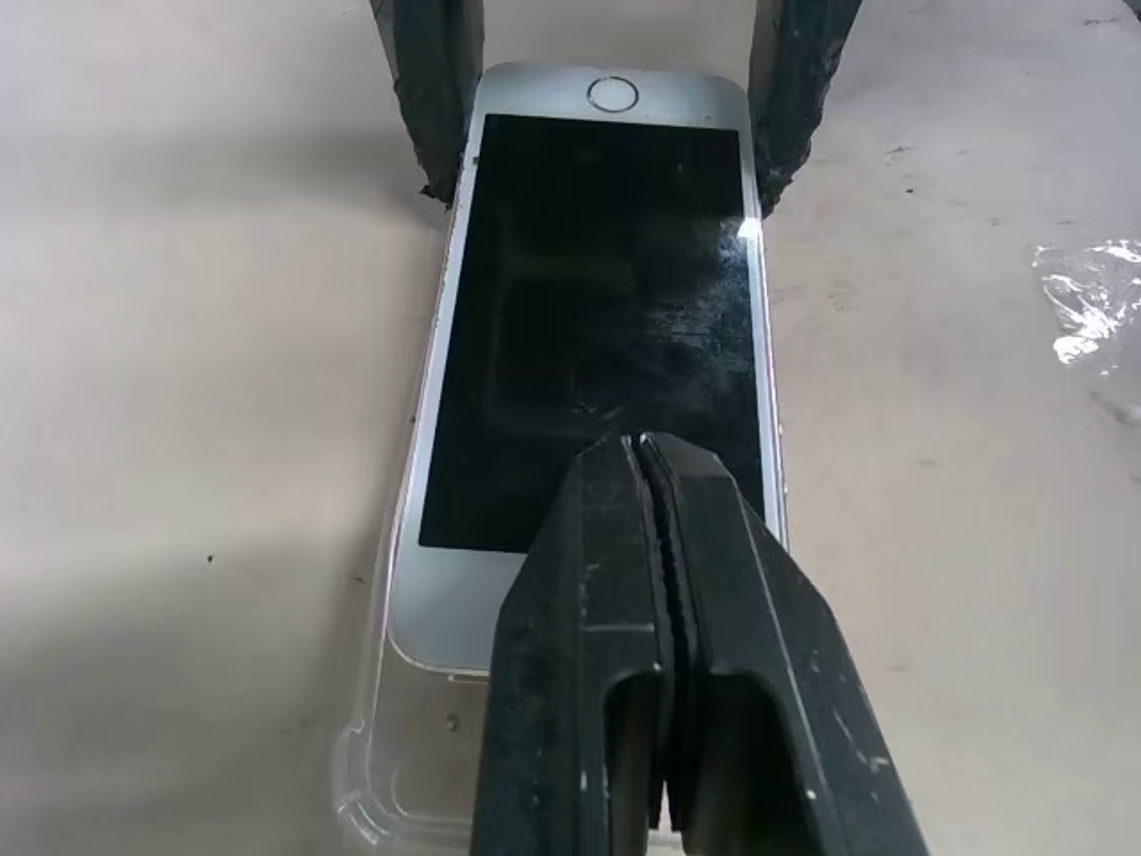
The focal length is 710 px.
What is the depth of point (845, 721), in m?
0.056
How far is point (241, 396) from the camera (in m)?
0.127
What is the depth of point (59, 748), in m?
0.100
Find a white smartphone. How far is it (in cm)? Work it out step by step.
Pixel: (603, 311)
Edges: (426, 368), (771, 368)
Size in pixels = 771 - 426 = 345 px
Actual size ≈ 5.6 cm
Distance from the camera = focal length × actual size / size in pixels = 710 × 5.6 / 345 = 11.5 cm
